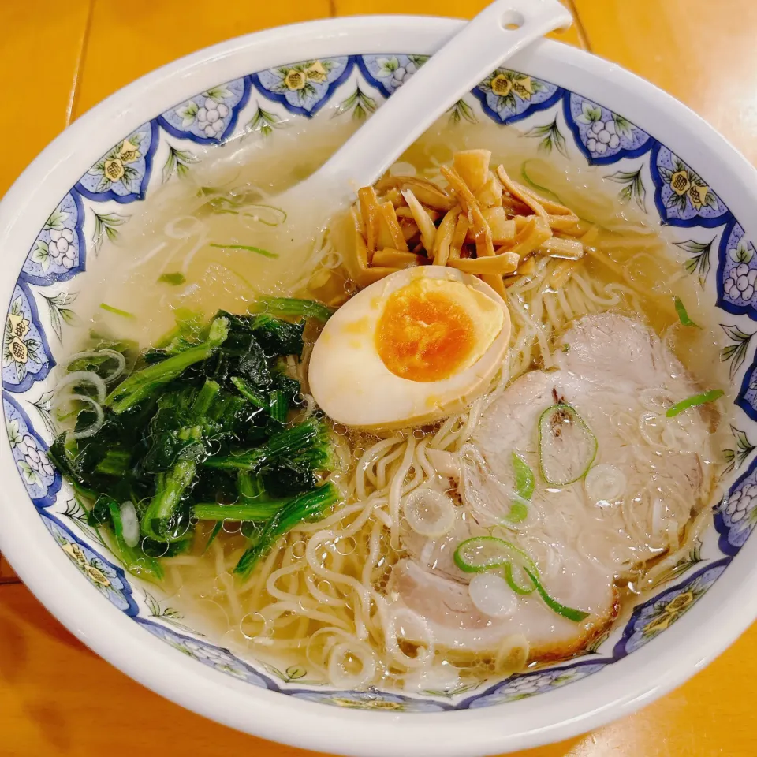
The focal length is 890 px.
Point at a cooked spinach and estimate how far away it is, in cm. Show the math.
Location: (201, 440)
Edge pixels: (90, 513), (303, 345)
Span in the image = sqrt((303 - 90)^2 + (513 - 345)^2) = 271 px
True span: about 7.1 cm
Depth = focal length * true span / span in the image = 890 * 7.1 / 271 = 23.3 cm
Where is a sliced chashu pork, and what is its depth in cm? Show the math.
Location: (568, 513)
Edge pixels: (459, 650), (667, 348)
Span in the image = sqrt((667 - 459)^2 + (650 - 348)^2) = 367 px
True span: about 9.6 cm
Depth = focal length * true span / span in the image = 890 * 9.6 / 367 = 23.3 cm
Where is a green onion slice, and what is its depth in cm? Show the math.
Location: (511, 569)
Edge pixels: (464, 541), (587, 617)
Span in the image = sqrt((587 - 464)^2 + (617 - 541)^2) = 145 px
True span: about 3.6 cm
Depth = focal length * true span / span in the image = 890 * 3.6 / 145 = 22.1 cm
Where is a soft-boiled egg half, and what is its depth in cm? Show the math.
Location: (409, 349)
Edge pixels: (313, 393), (505, 305)
Span in the image = sqrt((505 - 313)^2 + (393 - 305)^2) = 211 px
True span: about 5.7 cm
Depth = focal length * true span / span in the image = 890 * 5.7 / 211 = 24.0 cm
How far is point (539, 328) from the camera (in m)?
0.265
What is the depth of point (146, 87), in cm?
25.1
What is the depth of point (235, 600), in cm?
22.6
